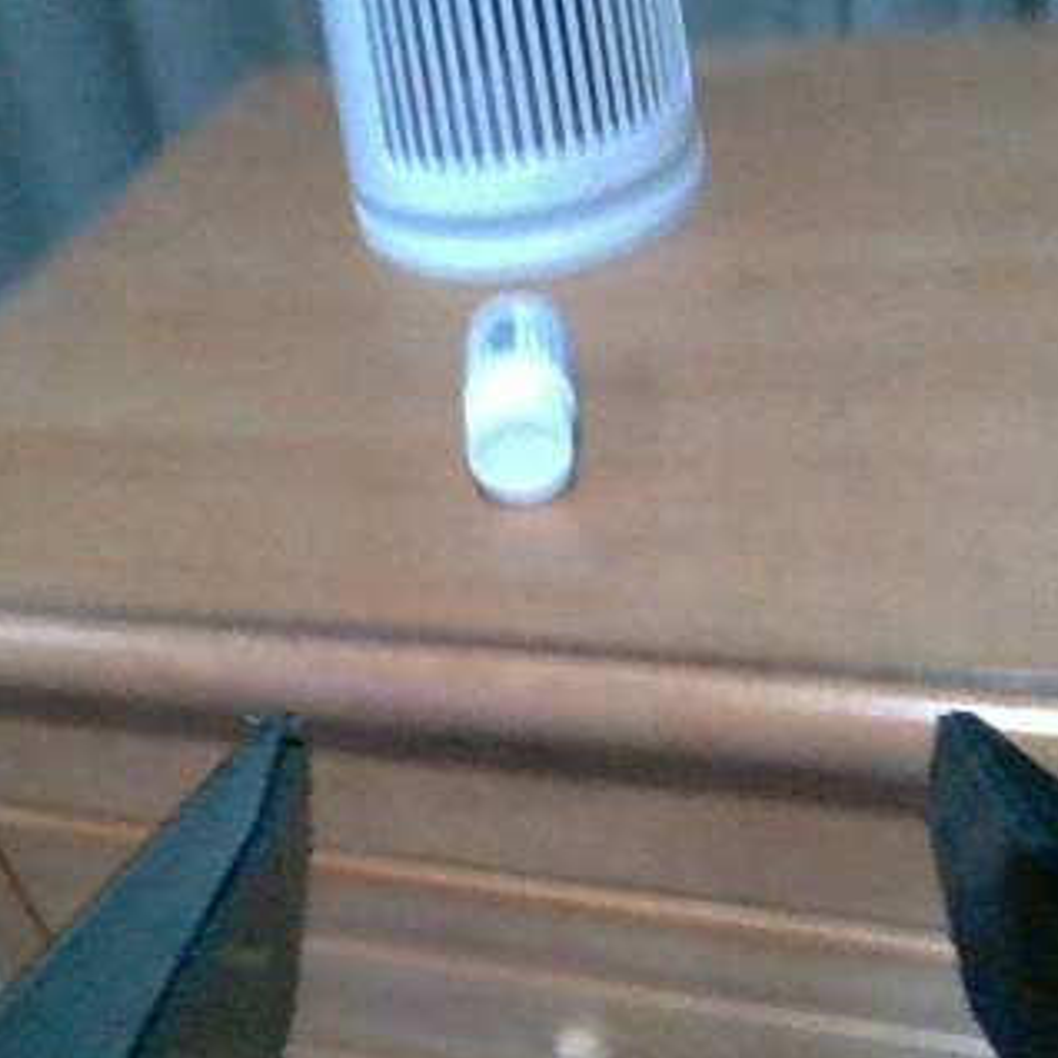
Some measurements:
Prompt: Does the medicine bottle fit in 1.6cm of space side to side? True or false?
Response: false

